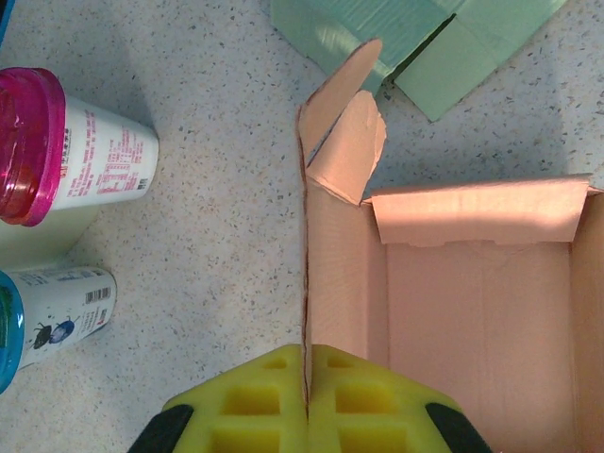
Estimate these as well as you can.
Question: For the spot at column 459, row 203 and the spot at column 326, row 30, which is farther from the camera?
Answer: spot at column 326, row 30

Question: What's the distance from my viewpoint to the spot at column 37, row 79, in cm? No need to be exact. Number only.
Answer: 21

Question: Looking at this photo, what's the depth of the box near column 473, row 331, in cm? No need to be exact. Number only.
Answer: 21

